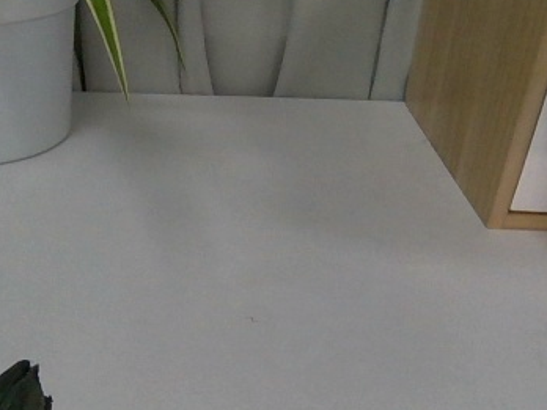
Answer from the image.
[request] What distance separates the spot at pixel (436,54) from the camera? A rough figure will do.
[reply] 577 millimetres
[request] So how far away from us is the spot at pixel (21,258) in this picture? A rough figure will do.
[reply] 386 millimetres
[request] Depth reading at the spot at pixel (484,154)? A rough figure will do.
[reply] 461 millimetres
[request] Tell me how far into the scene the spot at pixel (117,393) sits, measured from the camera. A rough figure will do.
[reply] 287 millimetres
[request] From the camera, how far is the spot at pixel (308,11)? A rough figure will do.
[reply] 618 millimetres
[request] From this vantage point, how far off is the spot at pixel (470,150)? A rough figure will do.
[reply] 489 millimetres
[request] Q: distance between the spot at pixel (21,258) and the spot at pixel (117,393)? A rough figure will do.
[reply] 142 millimetres
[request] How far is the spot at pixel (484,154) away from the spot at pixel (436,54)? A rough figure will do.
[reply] 151 millimetres
